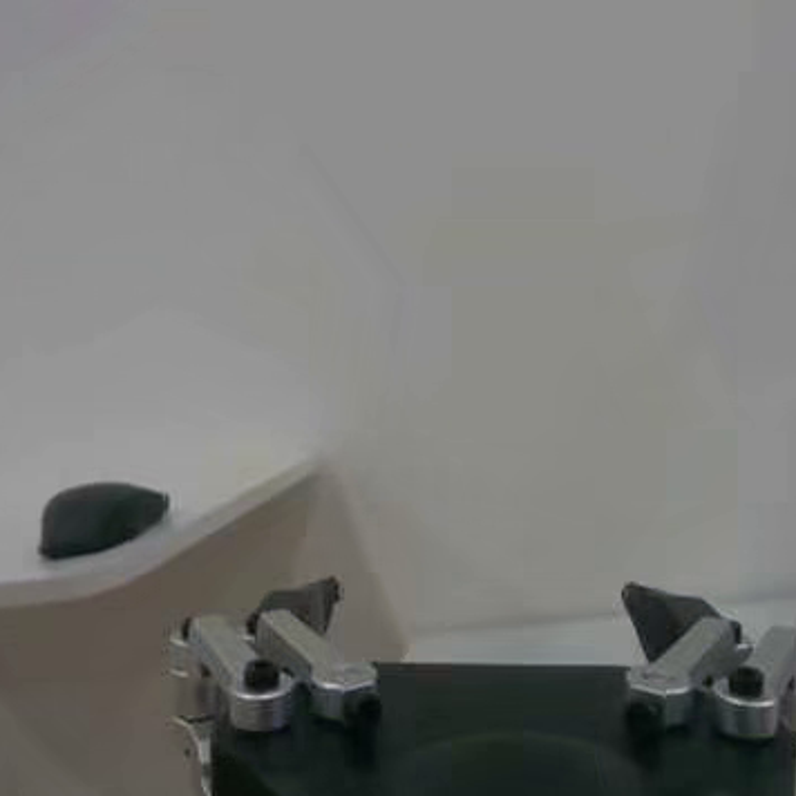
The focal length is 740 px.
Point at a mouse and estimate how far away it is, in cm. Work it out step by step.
Position in the image: (101, 515)
Edges: (43, 527), (168, 502)
Size in pixels = sqrt((168 - 43)^2 + (527 - 502)^2) = 127 px
Physical size ≈ 9.2 cm
Depth = focal length * physical size / size in pixels = 740 * 9.2 / 127 = 53.6 cm
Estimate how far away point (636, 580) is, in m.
0.721
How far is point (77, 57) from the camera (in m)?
0.742
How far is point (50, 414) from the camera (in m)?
0.832
